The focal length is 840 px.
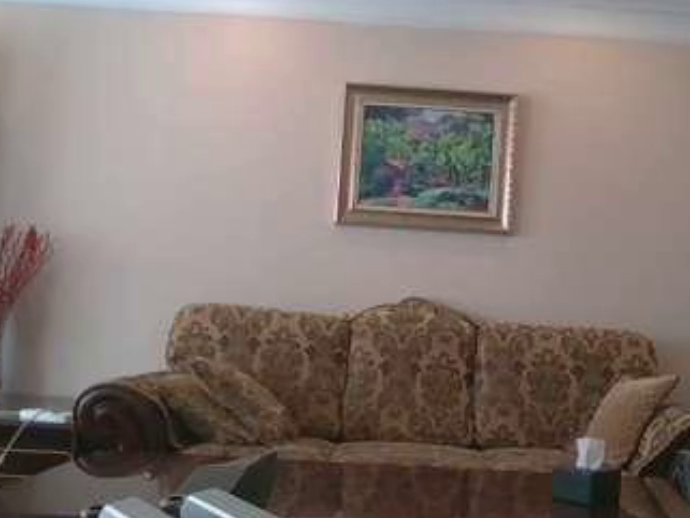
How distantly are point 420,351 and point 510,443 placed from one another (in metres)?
0.504

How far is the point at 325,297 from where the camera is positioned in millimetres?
3657

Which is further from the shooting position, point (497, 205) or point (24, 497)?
point (497, 205)

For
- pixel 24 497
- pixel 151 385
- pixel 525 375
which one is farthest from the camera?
pixel 525 375

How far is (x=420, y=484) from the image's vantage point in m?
2.097

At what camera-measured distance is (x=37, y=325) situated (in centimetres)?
375.1

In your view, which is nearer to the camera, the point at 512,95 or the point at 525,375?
the point at 525,375

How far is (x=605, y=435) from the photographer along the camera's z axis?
9.641ft

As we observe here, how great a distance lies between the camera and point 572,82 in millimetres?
3639

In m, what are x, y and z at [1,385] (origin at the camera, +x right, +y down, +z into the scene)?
(-1.446, 0.541, 3.719)

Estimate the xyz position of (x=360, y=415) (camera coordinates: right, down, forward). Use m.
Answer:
(0.064, 0.612, 3.275)

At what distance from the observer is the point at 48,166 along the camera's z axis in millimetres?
3800

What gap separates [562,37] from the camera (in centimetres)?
366.0

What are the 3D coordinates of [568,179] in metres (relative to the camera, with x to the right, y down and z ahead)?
(0.980, -0.349, 3.607)

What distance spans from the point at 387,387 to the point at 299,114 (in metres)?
1.269

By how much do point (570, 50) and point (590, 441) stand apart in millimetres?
2221

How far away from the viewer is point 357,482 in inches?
82.81

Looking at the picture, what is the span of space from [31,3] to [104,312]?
1.405m

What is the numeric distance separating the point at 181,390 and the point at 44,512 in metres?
1.220

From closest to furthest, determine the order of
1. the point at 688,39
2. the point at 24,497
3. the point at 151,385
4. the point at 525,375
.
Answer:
the point at 24,497 → the point at 151,385 → the point at 525,375 → the point at 688,39

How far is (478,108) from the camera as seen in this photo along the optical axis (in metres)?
3.651

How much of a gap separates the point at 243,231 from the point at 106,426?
3.855 feet

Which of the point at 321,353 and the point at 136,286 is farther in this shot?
the point at 136,286
